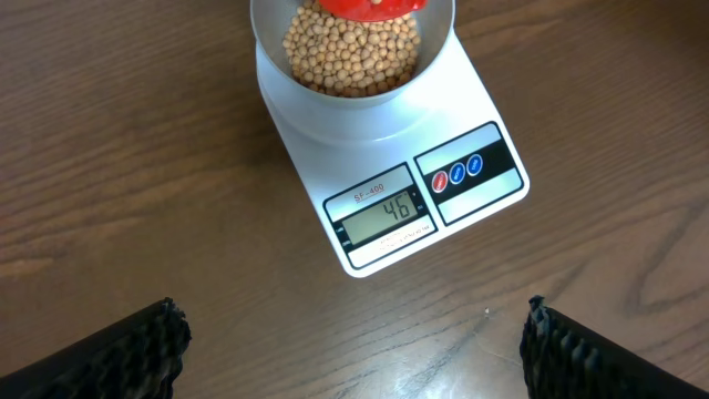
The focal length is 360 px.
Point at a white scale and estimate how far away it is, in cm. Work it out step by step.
Pixel: (410, 166)
Edge pixels: (295, 168), (480, 81)
Span in pixels = sqrt((480 - 295)**2 + (168 - 81)**2) = 204 px
Physical span ~ 15.0 cm
Depth = focal length * physical span / span in pixels = 360 * 15.0 / 204 = 26.5 cm
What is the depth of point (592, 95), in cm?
29.0
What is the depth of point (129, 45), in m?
0.291
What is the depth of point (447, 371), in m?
0.260
